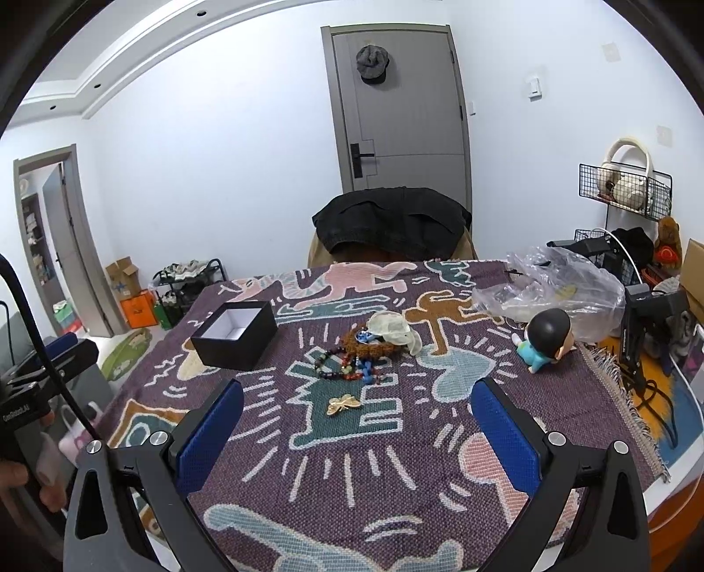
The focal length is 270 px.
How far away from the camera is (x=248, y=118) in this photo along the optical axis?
1.44m

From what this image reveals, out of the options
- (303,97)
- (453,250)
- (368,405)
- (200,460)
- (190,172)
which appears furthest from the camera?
(190,172)

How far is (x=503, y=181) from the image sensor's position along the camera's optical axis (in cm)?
120.5

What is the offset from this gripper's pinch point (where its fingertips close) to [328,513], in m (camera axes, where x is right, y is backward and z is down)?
(-0.027, -0.066, 0.160)

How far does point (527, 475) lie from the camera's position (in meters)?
0.06

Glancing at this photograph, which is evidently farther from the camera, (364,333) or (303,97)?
(303,97)

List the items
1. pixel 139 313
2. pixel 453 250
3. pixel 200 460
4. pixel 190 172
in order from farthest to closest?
pixel 139 313, pixel 190 172, pixel 453 250, pixel 200 460

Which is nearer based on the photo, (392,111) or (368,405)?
(368,405)

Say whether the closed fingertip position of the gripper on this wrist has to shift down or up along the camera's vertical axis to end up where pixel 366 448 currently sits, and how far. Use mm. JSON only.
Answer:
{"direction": "down", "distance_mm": 118}

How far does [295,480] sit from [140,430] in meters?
0.27

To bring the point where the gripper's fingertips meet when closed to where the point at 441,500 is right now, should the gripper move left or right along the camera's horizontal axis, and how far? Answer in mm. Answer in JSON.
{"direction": "right", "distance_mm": 77}

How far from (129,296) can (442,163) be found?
2953 millimetres

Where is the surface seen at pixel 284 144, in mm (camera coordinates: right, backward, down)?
(-479, -1551, -1064)

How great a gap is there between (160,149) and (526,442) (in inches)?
96.81

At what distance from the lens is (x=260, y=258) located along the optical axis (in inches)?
77.07

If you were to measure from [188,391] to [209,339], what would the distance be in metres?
0.10

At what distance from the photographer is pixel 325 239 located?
796 mm

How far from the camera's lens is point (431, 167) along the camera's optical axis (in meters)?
1.63

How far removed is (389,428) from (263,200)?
1834 millimetres

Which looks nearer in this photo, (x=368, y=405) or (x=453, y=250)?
(x=368, y=405)

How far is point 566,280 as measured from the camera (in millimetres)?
357

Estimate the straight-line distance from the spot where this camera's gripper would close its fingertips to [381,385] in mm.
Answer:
224

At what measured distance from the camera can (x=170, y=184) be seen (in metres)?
1.61

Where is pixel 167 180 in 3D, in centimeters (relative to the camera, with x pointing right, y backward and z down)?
(-148.7, -159.4, -96.7)

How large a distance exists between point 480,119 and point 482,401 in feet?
5.81

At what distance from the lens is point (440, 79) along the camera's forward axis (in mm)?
1298

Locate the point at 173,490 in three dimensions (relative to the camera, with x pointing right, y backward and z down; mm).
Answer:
(-46, -44, 47)
